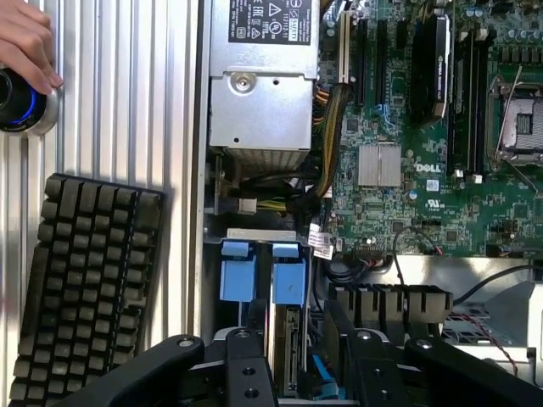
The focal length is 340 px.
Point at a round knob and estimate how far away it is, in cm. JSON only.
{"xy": [23, 105], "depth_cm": 33.7}
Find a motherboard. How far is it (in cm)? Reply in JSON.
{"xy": [442, 154], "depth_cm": 35.4}
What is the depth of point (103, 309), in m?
0.342
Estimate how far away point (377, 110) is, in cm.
34.6
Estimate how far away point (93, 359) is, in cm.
34.2
